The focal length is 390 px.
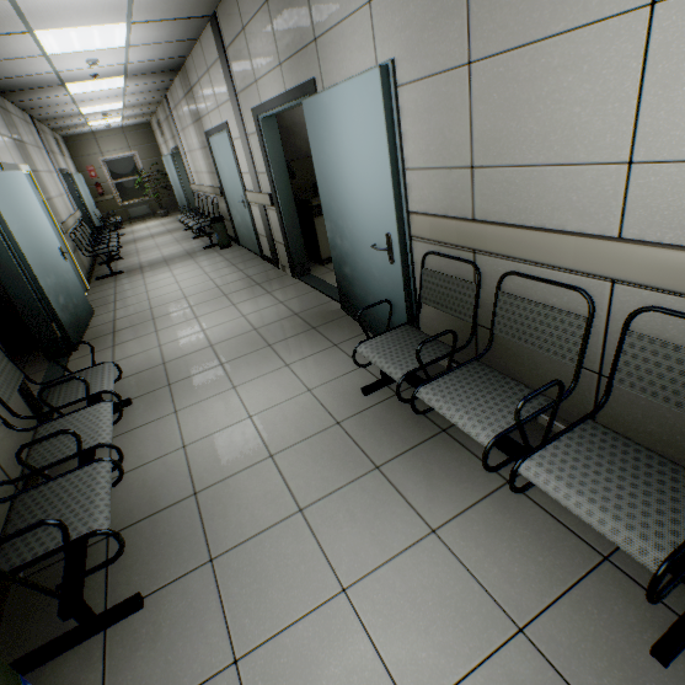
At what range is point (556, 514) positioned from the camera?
75.2 inches

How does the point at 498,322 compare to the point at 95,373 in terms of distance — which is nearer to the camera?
the point at 498,322

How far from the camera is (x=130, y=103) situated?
31.8 feet

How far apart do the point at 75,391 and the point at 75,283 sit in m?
3.37

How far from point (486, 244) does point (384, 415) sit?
1284 millimetres

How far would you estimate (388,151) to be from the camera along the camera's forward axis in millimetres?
2398

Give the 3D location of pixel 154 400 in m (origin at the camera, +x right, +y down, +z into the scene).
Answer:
(-1.65, 0.50, 3.42)

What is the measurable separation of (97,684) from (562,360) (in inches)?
96.7

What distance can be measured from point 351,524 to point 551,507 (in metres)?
0.98

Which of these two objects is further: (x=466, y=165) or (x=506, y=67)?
(x=466, y=165)

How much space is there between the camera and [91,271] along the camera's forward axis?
8339 mm

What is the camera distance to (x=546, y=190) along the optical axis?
6.06 feet

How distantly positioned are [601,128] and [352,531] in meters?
2.09

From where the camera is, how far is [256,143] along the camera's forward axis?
5.08 m

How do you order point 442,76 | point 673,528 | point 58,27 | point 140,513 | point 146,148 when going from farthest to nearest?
point 146,148, point 58,27, point 140,513, point 442,76, point 673,528

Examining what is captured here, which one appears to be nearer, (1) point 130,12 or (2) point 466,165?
(2) point 466,165

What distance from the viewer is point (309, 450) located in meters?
2.56

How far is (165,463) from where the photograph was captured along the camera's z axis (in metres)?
2.69

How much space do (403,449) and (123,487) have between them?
183cm

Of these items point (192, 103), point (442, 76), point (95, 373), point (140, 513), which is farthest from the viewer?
point (192, 103)

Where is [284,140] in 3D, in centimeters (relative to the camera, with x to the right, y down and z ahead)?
(-84, -291, 559)

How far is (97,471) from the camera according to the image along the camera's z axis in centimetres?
202

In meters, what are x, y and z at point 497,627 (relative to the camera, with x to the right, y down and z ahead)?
(0.59, 1.09, 1.55)
